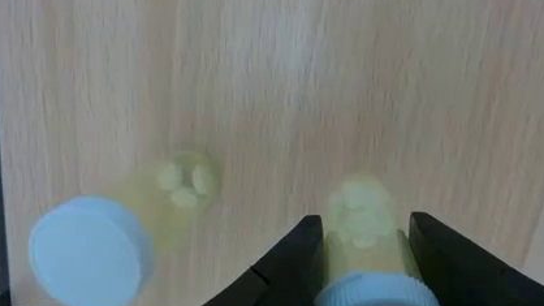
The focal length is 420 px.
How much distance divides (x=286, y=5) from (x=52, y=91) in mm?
86

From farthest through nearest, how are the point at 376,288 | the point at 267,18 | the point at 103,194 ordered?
the point at 103,194 → the point at 267,18 → the point at 376,288

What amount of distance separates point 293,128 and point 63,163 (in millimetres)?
85

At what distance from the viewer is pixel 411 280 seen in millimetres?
69

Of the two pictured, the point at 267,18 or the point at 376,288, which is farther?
the point at 267,18

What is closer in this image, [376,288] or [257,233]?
[376,288]

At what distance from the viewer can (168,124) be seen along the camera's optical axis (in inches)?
5.90

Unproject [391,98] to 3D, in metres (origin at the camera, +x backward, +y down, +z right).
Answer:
(-0.133, -0.018, 0.039)

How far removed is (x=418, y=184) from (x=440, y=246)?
0.202 feet

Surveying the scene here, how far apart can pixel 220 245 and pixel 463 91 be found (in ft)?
0.330

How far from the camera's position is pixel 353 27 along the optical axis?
13.0cm

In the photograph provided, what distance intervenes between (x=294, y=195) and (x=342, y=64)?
4.8cm

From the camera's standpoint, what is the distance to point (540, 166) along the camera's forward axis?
0.131m

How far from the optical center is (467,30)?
0.124 metres

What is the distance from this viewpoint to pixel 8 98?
0.521 feet

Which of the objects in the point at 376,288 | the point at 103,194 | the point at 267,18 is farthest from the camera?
the point at 103,194

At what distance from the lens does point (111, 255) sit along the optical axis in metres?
0.097

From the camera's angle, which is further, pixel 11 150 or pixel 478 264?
pixel 11 150

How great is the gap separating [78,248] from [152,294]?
0.080m

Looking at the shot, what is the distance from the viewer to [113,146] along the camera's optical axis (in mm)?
156

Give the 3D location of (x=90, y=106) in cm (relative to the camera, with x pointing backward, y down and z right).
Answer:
(-15.3, -1.6, -6.1)

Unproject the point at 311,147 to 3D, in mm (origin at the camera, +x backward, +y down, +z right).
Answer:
(-143, -2, 14)

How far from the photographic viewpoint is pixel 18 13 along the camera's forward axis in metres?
0.150
